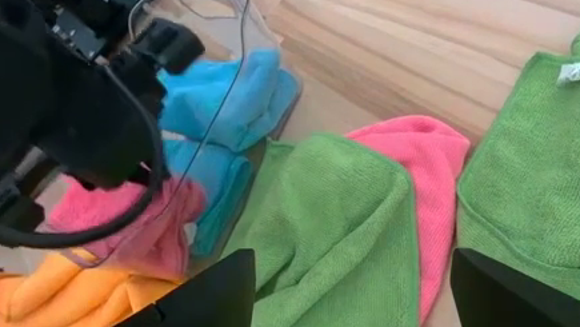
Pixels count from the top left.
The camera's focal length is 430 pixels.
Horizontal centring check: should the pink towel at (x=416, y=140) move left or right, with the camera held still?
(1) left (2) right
(1)
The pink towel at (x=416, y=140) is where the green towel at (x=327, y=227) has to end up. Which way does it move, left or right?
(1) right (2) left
(1)
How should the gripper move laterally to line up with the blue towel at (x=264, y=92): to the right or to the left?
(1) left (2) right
(1)
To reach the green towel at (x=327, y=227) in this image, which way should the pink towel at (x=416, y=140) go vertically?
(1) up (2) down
(2)
